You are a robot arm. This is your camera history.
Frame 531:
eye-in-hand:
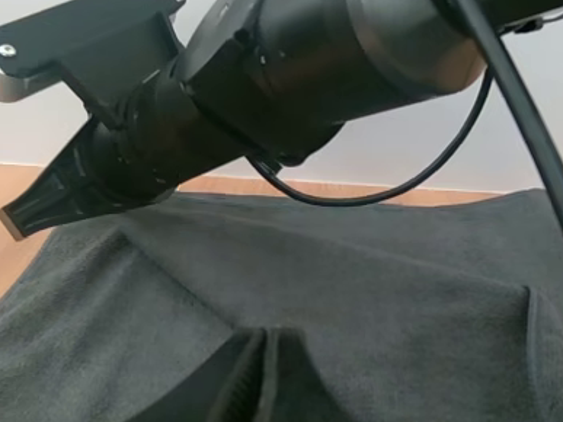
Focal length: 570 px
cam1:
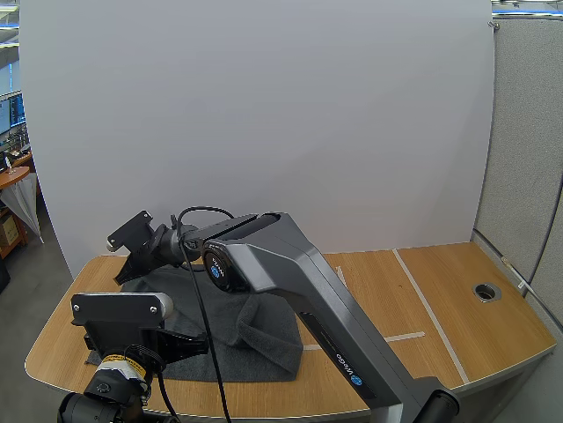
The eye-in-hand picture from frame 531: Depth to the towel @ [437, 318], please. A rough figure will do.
335 mm.
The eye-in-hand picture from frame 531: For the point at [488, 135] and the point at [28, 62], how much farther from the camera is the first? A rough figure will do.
171 mm.
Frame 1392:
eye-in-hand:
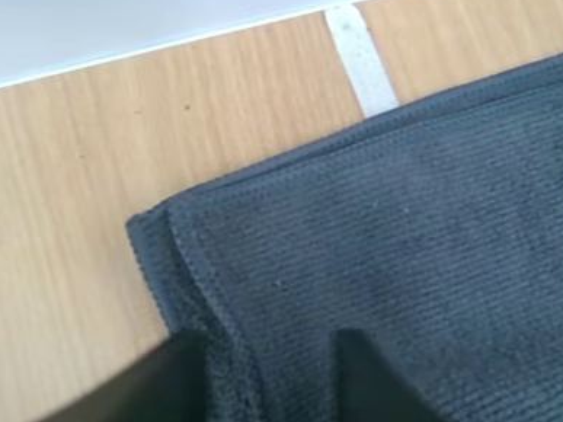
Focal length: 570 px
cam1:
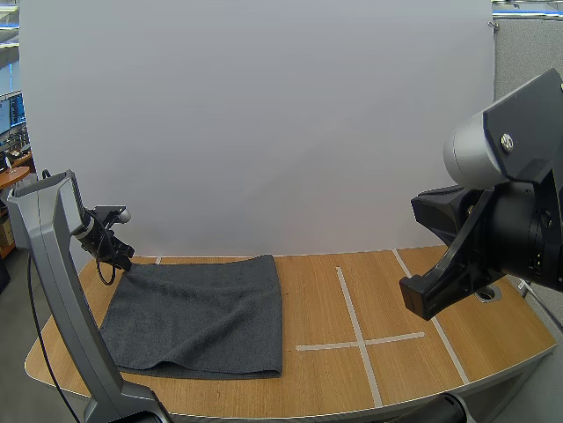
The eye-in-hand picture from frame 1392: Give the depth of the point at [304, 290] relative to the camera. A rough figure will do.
153 mm.
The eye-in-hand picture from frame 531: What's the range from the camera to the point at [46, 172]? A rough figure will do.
329 mm.
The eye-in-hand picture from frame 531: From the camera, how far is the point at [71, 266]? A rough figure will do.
377 mm.
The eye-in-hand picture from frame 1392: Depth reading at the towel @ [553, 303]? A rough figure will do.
155 mm.
